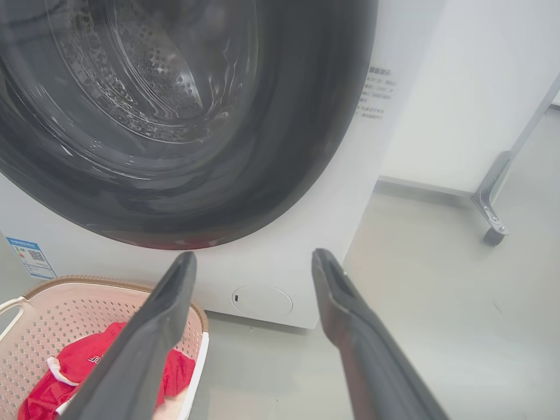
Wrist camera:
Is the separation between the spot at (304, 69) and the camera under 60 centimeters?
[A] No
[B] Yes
[B] Yes
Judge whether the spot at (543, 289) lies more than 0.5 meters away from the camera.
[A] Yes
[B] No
[A] Yes
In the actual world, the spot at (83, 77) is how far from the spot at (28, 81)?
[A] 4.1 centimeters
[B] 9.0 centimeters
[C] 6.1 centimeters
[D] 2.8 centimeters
[C] 6.1 centimeters
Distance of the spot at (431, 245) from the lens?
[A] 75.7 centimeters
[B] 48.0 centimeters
[A] 75.7 centimeters
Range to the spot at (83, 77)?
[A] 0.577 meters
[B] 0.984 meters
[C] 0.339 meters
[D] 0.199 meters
[C] 0.339 meters
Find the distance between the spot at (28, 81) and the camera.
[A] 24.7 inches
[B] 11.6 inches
[B] 11.6 inches
